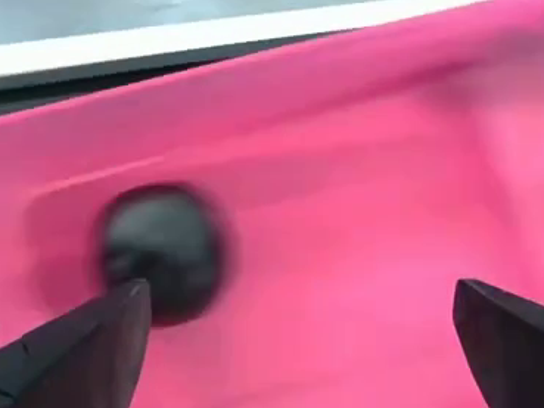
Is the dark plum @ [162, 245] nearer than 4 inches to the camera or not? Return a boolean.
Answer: False
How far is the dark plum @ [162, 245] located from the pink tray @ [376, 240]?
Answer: 4.4 inches
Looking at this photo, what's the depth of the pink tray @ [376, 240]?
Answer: 9.1 inches
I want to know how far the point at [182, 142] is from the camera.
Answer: 8.5 inches
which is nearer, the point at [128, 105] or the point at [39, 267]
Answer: The point at [128, 105]
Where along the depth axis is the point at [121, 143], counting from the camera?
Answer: 7.8 inches
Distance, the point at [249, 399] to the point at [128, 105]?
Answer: 5.4 inches
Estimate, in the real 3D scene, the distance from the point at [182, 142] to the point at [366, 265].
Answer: 4.1 inches
